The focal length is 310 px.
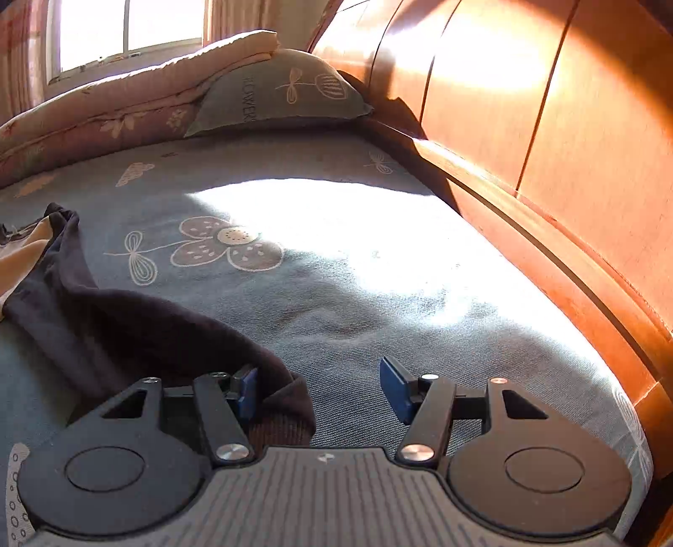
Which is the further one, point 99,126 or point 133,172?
point 99,126

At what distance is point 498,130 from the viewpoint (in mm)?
335

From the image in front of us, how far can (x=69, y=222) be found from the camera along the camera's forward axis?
33.1 cm

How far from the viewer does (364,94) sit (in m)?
0.684

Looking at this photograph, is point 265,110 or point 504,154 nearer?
point 504,154

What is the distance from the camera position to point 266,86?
610 millimetres

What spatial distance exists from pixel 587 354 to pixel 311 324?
0.873 ft

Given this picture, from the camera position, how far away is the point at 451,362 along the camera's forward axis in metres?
0.215

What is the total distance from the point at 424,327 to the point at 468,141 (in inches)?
12.63

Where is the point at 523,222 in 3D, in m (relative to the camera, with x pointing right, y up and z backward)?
(0.232, 0.079, -0.311)

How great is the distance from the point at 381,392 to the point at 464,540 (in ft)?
0.538

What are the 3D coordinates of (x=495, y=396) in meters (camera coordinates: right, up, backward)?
(0.048, -0.031, -0.076)

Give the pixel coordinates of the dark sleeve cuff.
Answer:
[282,408]

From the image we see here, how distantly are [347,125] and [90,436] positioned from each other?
0.826 m

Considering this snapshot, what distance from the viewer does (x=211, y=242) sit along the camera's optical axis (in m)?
0.336

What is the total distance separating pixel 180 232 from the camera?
0.350 m

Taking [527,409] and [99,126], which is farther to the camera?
[99,126]

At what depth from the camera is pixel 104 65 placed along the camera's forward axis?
1.427m
